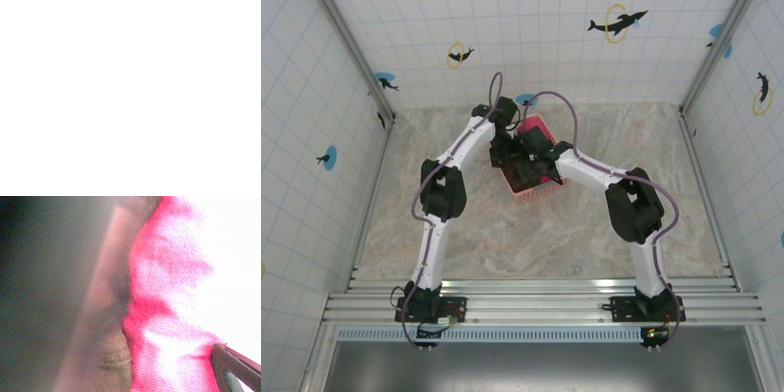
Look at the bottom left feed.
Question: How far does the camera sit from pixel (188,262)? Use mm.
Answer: About 99mm

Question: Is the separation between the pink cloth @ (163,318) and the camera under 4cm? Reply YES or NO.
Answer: NO

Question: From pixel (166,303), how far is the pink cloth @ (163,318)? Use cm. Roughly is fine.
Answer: About 1cm

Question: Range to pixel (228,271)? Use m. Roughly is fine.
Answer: About 0.10m

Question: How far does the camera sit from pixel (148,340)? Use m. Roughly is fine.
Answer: About 0.10m

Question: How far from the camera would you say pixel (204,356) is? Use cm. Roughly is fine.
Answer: About 10cm

